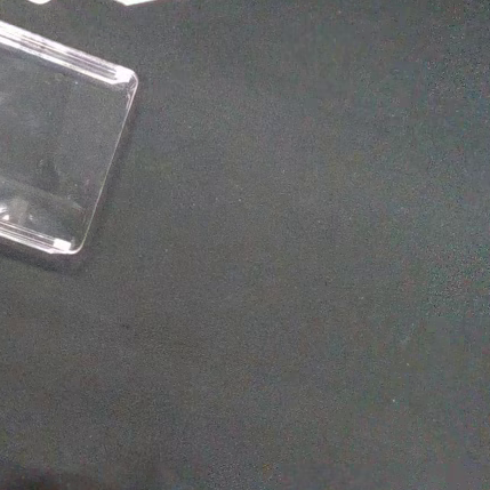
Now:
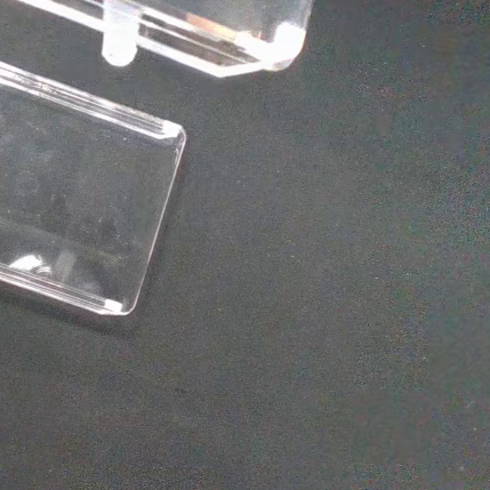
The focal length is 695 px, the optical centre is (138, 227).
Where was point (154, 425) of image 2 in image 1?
[100, 357]
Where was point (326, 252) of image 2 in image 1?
[271, 197]
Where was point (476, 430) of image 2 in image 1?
[408, 365]
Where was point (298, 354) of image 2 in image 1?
[241, 293]
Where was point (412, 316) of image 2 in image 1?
[352, 258]
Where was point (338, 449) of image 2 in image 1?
[275, 381]
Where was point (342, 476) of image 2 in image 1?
[277, 406]
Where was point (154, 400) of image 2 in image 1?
[101, 334]
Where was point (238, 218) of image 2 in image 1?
[187, 163]
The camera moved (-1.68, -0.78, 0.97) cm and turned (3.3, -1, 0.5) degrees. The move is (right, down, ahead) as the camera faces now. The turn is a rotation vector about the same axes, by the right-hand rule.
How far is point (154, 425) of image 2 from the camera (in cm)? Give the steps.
Match in image 1: (100, 357)
Lens distortion: small
With the camera's turn undone = (100, 357) rotated by (-3.3, 1, -0.5) degrees = (113, 399)
Shift in x = 113 - 154 = -41 px
Pixels from centre = 113 - 138 = -25 px
Depth = (focal length × move right - pixels from centre × move ahead) / shift = (695 × (-1.68) - (-25) × 0.97) / (-41) = (-1167.6 - (-24.25)) / (-41) = -1143.35 / (-41) = 27.9 cm
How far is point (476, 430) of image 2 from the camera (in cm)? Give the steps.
Match in image 1: (408, 365)
Lens distortion: small
With the camera's turn undone = (408, 365) rotated by (-3.3, 1, -0.5) degrees = (427, 406)
Shift in x = 427 - 476 = -49 px
Pixels from centre = 427 - 138 = 289 px
Depth = (focal length × move right - pixels from centre × move ahead) / shift = (695 × (-1.68) - 289 × 0.97) / (-49) = (-1167.6 - 280.33) / (-49) = -1447.93 / (-49) = 29.5 cm
